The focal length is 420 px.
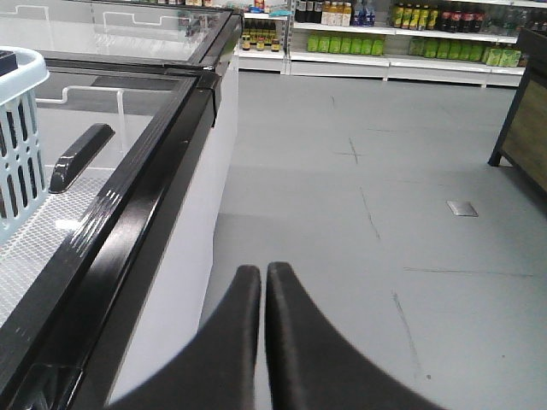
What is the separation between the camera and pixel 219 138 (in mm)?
1198

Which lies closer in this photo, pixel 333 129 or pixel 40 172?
pixel 40 172

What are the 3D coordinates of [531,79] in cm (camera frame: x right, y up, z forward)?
(135.6, 54.7, 215.1)

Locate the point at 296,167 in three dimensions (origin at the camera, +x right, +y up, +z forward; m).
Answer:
(0.181, 0.104, 2.304)

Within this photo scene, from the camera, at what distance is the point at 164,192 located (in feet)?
1.59

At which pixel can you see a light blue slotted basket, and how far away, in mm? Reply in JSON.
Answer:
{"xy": [18, 128], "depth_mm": 394}

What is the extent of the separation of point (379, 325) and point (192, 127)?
41.60 inches

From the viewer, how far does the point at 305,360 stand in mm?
71

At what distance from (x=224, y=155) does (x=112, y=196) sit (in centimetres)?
94.6

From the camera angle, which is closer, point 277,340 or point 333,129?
point 277,340

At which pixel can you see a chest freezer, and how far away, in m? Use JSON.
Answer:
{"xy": [128, 213], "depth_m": 0.442}

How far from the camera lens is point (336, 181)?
7.248 feet

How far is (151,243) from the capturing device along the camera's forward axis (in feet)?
1.42

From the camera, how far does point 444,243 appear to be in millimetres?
1813

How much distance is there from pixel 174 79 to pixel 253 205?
1.17 m

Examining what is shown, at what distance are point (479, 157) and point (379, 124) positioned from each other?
669 millimetres

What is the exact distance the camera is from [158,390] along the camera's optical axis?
0.06 m

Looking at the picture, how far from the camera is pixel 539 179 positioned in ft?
6.74

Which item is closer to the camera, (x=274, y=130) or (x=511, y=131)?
(x=511, y=131)
